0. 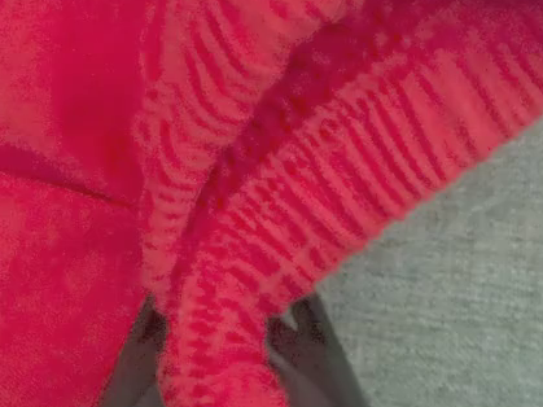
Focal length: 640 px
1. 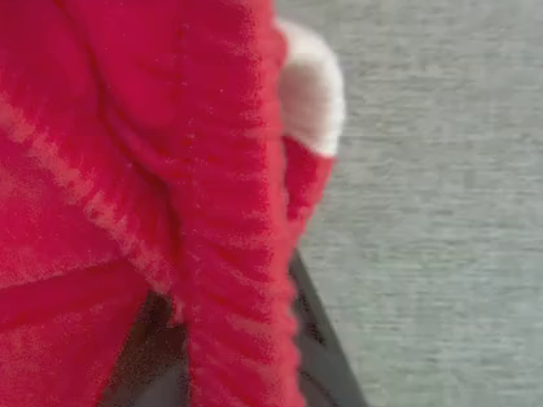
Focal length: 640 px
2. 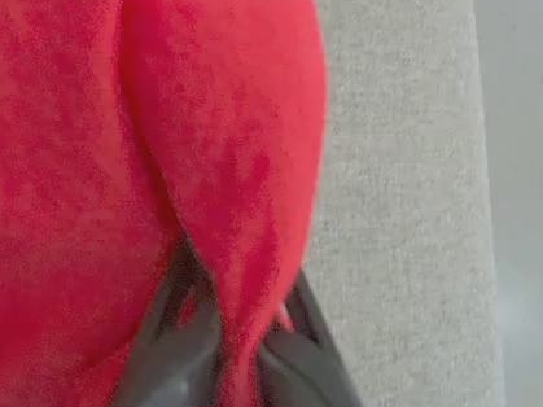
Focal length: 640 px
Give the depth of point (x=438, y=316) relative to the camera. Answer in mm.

222

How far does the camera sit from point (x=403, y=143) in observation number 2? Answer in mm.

219

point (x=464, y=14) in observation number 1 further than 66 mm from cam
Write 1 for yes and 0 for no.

1

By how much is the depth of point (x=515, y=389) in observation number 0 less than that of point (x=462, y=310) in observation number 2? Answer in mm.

125

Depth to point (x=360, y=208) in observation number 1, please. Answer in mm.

114

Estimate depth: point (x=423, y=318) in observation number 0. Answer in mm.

106

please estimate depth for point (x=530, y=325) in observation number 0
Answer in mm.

103

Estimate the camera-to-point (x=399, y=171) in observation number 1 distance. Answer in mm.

114

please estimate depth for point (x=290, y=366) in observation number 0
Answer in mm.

79

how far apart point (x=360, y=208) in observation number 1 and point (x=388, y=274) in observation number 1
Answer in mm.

13

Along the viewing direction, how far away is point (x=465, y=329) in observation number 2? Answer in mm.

228

